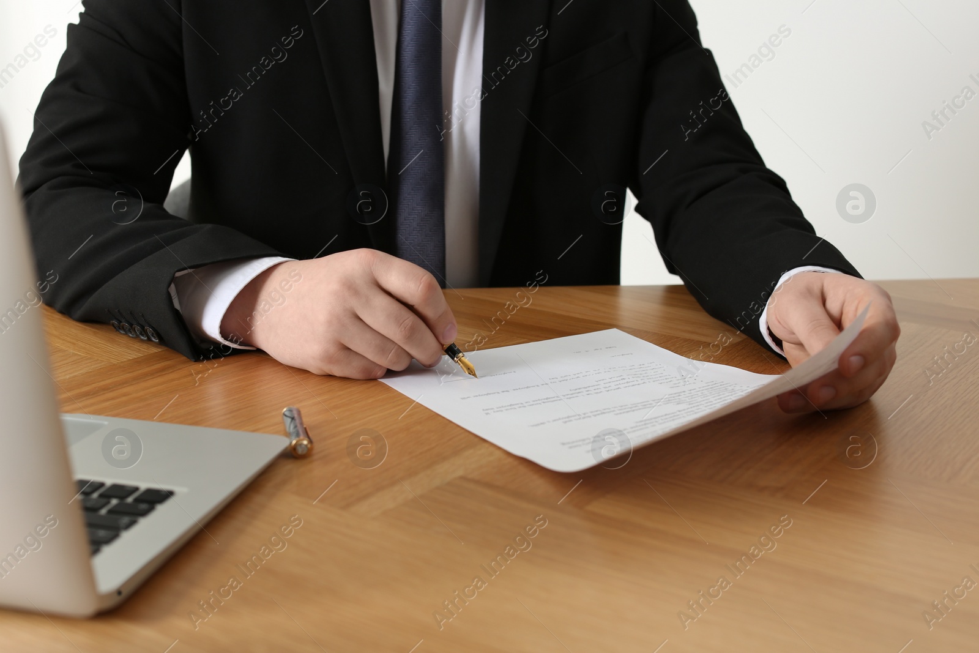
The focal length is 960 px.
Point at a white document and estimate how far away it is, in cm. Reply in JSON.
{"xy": [596, 396], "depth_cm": 54.3}
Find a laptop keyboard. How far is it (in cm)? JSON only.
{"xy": [115, 508], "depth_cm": 38.3}
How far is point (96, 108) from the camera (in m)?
0.766
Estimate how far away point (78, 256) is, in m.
0.663
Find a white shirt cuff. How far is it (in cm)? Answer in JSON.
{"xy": [215, 294], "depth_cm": 62.2}
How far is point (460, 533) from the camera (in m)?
0.412
